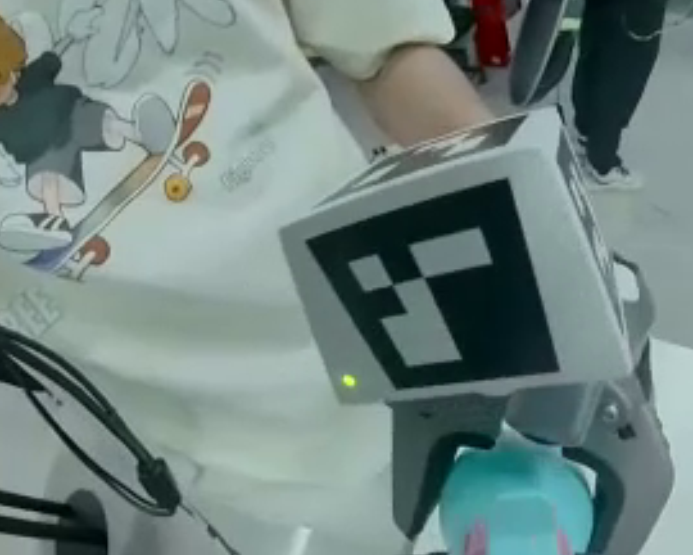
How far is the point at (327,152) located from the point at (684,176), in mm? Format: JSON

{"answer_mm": 1972}

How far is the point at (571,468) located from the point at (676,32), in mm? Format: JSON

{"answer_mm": 3579}

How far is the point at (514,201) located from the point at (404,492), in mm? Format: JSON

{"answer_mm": 153}

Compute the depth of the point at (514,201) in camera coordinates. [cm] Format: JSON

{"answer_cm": 7}

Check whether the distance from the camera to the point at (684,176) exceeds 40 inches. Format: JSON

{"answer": true}

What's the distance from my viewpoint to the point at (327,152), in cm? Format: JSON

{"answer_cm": 28}

